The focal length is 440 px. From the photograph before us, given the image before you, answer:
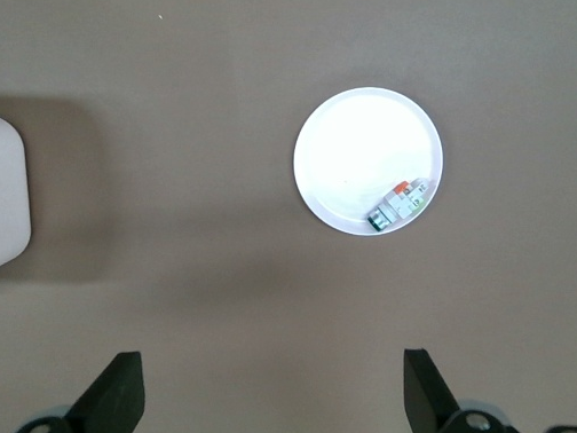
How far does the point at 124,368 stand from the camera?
0.140m

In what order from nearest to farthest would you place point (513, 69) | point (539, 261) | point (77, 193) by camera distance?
1. point (513, 69)
2. point (539, 261)
3. point (77, 193)

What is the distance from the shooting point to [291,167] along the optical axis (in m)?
0.574

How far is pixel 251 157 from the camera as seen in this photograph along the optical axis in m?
0.576

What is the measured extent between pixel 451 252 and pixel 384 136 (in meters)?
0.176

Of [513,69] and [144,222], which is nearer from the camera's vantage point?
[513,69]

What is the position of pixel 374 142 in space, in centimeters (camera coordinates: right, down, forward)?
(11.0, -9.4, 55.5)

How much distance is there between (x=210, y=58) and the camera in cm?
55.6

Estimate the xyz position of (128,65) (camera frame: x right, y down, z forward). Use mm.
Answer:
(-206, -194, 568)

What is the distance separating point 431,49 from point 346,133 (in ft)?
0.476

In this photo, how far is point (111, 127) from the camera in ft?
1.920

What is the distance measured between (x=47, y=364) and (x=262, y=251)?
0.363 meters

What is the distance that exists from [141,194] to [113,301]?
0.160m

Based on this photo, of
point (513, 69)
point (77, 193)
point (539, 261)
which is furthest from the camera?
point (77, 193)

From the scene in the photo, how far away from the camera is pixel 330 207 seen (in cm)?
57.5

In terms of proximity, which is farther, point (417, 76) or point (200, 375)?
point (200, 375)

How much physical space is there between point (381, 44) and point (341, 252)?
270mm

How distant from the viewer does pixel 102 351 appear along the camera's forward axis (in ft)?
2.126

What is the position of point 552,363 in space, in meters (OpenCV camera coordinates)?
(0.357, 0.199, 0.592)

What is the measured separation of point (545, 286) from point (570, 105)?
234 millimetres

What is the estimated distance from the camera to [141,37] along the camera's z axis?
55.9 centimetres

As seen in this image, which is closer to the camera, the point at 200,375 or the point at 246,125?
the point at 246,125

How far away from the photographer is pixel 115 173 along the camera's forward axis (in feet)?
1.957
